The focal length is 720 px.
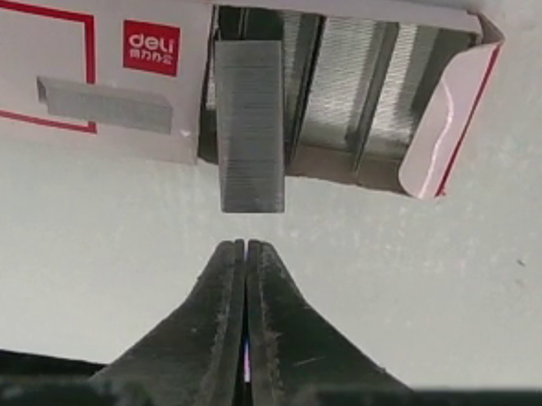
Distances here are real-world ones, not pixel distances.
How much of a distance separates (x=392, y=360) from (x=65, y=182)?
10.3cm

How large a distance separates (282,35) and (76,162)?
61 mm

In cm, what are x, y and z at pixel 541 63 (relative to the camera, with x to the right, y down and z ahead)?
(5.0, -2.6, 13.3)

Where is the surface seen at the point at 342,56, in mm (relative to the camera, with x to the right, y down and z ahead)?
(13, -27, 132)

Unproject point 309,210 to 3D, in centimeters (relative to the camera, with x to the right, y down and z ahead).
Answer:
(0.9, 0.2, 16.7)

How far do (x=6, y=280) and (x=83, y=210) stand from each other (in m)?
0.041

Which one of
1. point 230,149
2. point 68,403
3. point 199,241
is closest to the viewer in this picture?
point 68,403

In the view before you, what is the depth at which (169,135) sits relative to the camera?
145 millimetres

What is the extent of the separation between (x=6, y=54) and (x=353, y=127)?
0.069 m

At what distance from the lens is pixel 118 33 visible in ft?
0.417

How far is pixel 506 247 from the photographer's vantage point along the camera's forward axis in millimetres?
169

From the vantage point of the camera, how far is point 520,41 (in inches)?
5.14

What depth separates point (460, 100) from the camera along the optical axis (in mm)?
134

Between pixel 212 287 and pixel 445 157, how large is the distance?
57mm

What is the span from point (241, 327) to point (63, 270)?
10.8 centimetres

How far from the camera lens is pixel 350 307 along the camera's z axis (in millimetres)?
190

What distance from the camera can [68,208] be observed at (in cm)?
17.4

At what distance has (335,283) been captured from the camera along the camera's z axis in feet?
0.604

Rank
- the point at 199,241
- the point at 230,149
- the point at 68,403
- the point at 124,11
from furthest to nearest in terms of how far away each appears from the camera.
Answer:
the point at 199,241 > the point at 230,149 > the point at 124,11 > the point at 68,403

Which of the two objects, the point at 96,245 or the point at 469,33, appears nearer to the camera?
the point at 469,33

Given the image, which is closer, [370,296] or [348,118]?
[348,118]

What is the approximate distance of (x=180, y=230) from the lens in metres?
0.175

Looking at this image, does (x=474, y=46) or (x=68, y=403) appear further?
(x=474, y=46)
